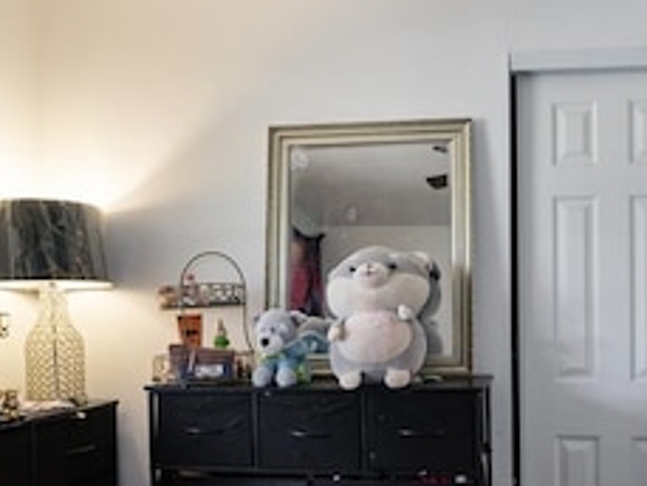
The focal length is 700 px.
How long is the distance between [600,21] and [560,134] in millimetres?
383

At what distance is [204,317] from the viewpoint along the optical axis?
256 cm

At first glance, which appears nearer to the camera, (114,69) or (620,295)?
(620,295)

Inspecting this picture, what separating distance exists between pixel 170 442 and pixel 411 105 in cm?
130

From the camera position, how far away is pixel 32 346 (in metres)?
2.58

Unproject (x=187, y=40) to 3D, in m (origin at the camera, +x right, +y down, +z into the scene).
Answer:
(-0.41, -0.68, 2.69)

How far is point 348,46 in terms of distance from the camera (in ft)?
8.19

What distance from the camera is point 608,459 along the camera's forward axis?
6.89ft

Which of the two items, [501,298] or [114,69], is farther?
[114,69]

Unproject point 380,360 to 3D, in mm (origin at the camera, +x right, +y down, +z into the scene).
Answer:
(185, 351, 2058)

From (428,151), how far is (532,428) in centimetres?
99

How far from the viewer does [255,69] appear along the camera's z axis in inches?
102

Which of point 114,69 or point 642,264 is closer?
point 642,264

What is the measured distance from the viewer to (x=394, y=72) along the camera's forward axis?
2.44 m

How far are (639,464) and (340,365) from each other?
1.03 metres

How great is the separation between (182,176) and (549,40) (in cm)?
134

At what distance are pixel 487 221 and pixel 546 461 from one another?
829mm

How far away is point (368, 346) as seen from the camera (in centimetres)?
206

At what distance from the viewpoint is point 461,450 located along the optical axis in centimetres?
188

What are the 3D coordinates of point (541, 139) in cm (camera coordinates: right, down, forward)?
(75, -35, 230)

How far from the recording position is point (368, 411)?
1.98 m
